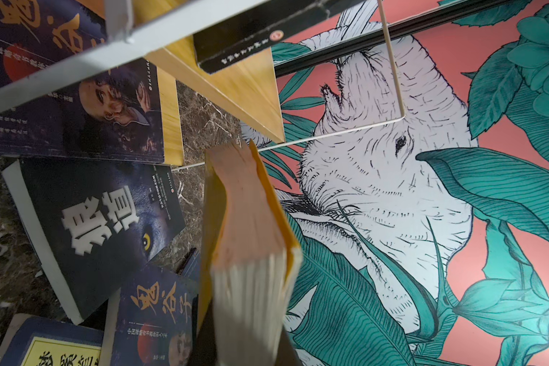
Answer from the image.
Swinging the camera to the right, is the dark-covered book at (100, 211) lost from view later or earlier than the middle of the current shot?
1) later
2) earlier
2) earlier
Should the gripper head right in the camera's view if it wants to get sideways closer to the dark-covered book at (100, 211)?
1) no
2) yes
1) no
